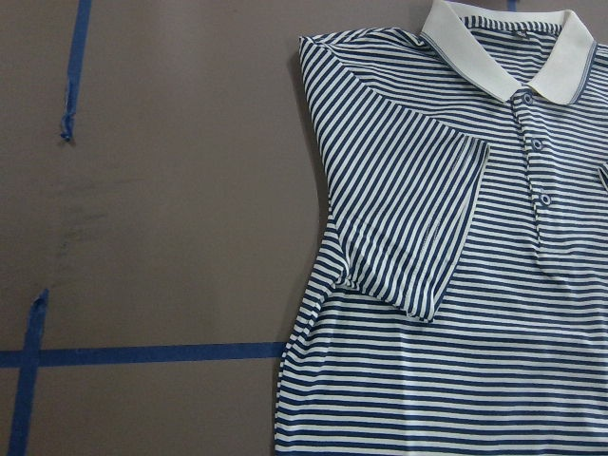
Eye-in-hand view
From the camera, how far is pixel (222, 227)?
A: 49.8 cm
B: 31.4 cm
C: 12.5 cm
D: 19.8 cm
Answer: B
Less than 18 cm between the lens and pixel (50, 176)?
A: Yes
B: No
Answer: B
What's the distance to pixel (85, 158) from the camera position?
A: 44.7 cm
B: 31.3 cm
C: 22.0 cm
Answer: B
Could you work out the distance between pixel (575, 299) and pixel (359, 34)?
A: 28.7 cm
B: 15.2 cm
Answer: A
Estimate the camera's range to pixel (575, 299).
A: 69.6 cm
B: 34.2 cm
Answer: B
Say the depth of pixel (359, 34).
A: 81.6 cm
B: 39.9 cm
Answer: B
